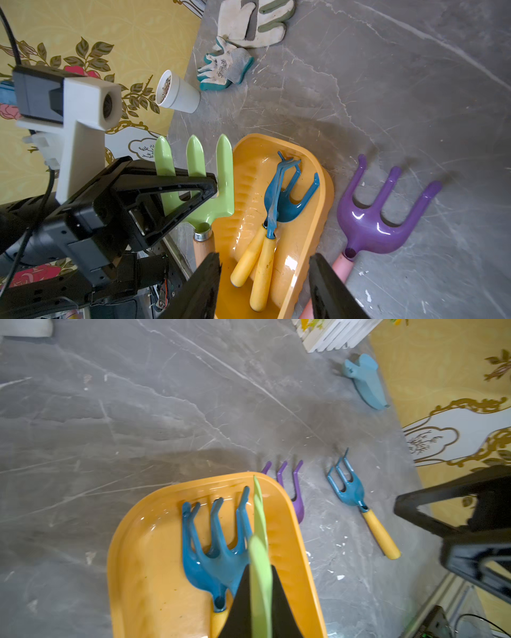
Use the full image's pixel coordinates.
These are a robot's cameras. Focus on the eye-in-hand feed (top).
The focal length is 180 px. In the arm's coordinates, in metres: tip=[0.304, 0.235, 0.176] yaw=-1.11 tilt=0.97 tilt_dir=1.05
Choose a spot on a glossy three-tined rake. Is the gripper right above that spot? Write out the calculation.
Glossy three-tined rake: pixel (224, 179)
Going straight down, the gripper lands at: (347, 238)
Error right in the picture: about -0.085 m
Error up in the picture: about 0.058 m
Picture right, in the arm's axes = (cos(yaw), sin(yaw)) = (cos(-1.11), sin(-1.11)) = (0.445, -0.896)
Picture up, in the arm's axes = (-sin(yaw), cos(yaw)) = (0.896, 0.445)
Move = error right * picture right + error up * picture up = -0.085 * (0.445, -0.896) + 0.058 * (0.896, 0.445) = (0.014, 0.102) m
New position = tip + move = (0.304, 0.235) + (0.014, 0.102) = (0.318, 0.337) m
Distance to move = sqrt(0.014^2 + 0.102^2) = 0.103 m
Lined up (within 0.02 m)? 0.103 >= 0.02, so no
